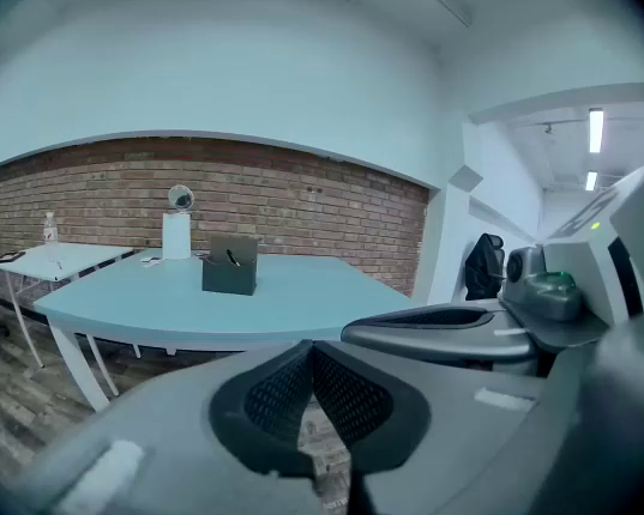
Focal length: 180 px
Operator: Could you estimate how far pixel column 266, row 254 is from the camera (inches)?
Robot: 40.4 inches
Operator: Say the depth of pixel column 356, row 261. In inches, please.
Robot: 51.2 inches
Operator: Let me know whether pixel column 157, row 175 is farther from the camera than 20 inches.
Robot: Yes
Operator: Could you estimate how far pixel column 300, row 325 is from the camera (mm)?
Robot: 388 millimeters
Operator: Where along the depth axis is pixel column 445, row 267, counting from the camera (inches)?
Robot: 56.0 inches
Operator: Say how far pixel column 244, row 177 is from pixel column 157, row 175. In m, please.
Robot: 0.511 meters
